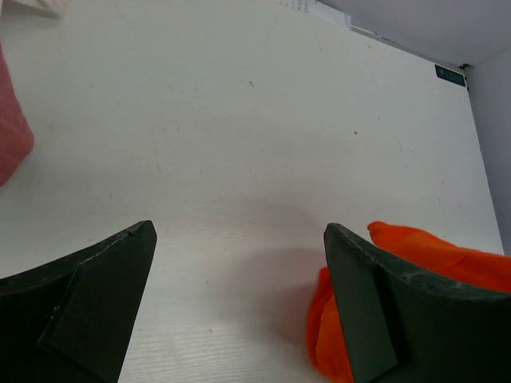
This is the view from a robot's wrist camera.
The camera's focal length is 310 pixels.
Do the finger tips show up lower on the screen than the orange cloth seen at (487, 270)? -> no
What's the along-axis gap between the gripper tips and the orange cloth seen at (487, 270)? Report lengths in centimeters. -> 1.1
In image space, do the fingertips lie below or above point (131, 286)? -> above
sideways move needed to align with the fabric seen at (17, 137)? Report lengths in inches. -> left: 8.4
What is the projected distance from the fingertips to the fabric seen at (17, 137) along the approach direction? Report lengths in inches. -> 5.6
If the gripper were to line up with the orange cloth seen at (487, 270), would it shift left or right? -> right
